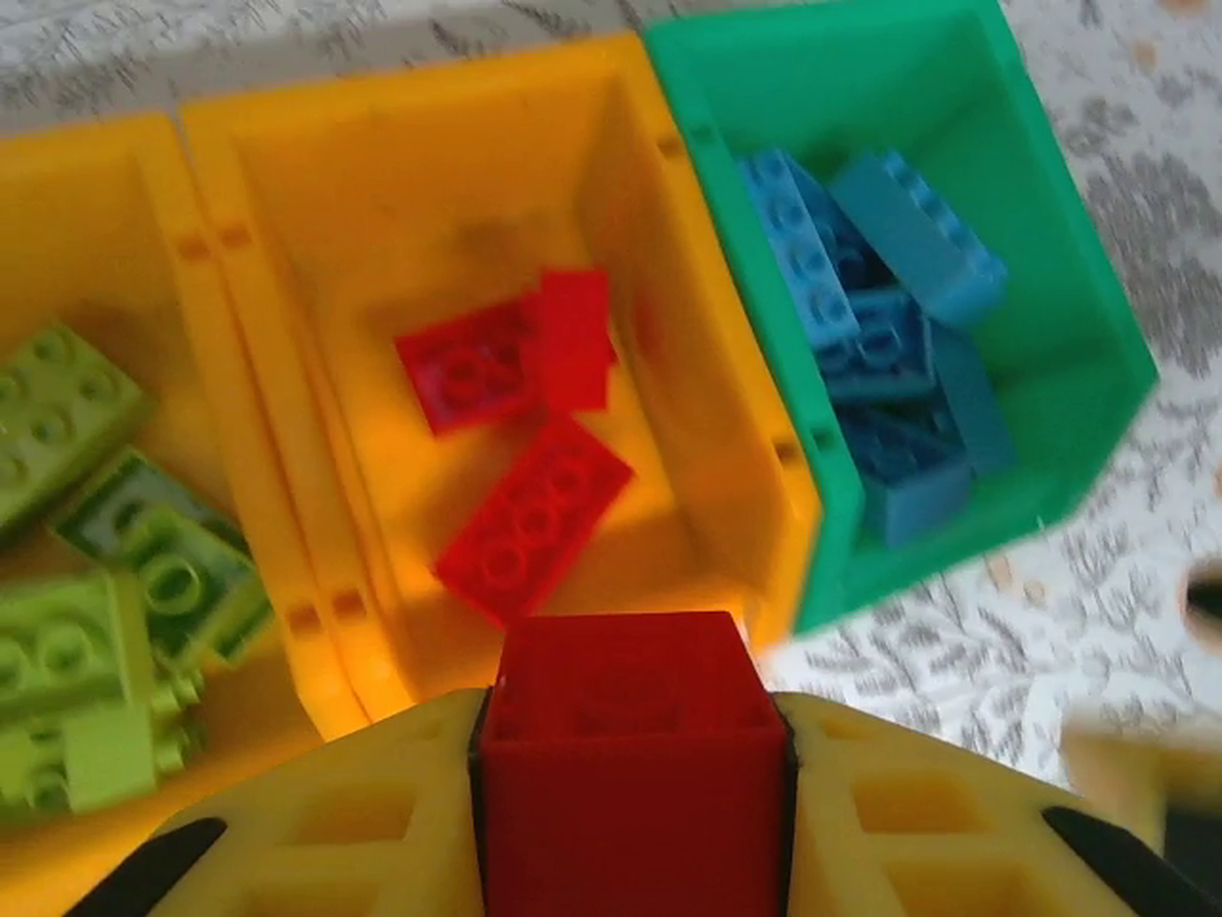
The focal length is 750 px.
Which of the image's two halves, left or right, should you print if you want the light blue lego at pixel [936, 256] in the print?
Answer: Right
Suppose a leash fixed at the camera lets a toy go as far as the blue brick at pixel [974, 409] at most. Could the toy get to the red lego at pixel [634, 765]?
Answer: Yes
Taking the top-left corner as the origin, which would have the maximum y pixel coordinate, the blue brick at pixel [974, 409] or the light blue lego at pixel [936, 256]?
Answer: The blue brick
If the frame were rotated by two half-turns, where would the light blue lego at pixel [936, 256] sit relative to the red lego at pixel [634, 765], left or right?
Answer: Right
Which side of the red lego at pixel [634, 765], right or left in the camera view, faces away from the blue brick at pixel [974, 409]?
Answer: Left
Adding atmospheric haze in post, where far objects fade toward gray, which of the light blue lego at pixel [936, 256] or the red lego at pixel [634, 765] would fade more toward gray?
Answer: The light blue lego
